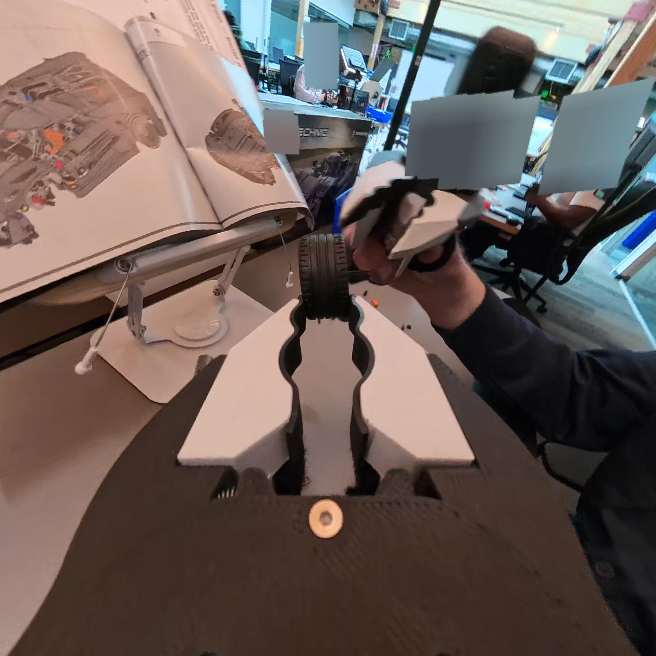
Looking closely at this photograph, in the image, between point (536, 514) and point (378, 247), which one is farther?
point (378, 247)

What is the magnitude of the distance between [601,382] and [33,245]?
54.0cm

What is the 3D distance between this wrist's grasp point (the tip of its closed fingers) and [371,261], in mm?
119

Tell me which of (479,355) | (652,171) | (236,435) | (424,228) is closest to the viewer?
(236,435)

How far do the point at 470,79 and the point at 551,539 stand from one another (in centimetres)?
27.0

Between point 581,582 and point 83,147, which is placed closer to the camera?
point 581,582

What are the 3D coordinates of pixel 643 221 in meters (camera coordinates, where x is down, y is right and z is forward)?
(-1.368, 4.065, 3.549)

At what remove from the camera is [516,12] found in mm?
4398

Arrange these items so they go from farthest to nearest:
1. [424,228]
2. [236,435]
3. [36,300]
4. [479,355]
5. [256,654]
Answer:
1. [479,355]
2. [36,300]
3. [424,228]
4. [236,435]
5. [256,654]

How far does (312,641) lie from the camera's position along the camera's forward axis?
3.7 cm

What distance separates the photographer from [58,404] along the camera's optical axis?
30.3cm

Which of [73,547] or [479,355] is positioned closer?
[73,547]

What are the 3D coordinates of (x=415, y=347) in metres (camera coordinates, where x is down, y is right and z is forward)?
(0.007, 0.031, 0.097)

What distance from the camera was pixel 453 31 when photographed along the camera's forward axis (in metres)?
4.705

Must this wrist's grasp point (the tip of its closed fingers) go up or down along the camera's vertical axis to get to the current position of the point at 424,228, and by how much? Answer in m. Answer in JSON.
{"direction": "up", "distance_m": 0.045}

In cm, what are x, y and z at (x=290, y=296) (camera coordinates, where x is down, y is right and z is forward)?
(-6.2, -7.3, 53.7)

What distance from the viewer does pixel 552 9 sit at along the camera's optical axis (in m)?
4.234

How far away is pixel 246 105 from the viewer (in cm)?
32.7

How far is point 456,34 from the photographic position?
4.701 m

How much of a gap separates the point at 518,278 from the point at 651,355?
223.9cm

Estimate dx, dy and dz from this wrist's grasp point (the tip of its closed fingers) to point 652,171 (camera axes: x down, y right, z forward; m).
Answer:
(-1.695, 3.550, 2.860)

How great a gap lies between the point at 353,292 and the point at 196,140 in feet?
1.266

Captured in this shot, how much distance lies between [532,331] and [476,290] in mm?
86

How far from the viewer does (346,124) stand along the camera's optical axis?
630 mm

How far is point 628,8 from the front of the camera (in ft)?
12.761

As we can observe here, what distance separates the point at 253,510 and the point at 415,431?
0.041 metres

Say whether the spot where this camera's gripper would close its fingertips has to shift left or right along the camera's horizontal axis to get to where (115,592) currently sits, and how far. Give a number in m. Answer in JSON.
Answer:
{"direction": "left", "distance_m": 0.032}
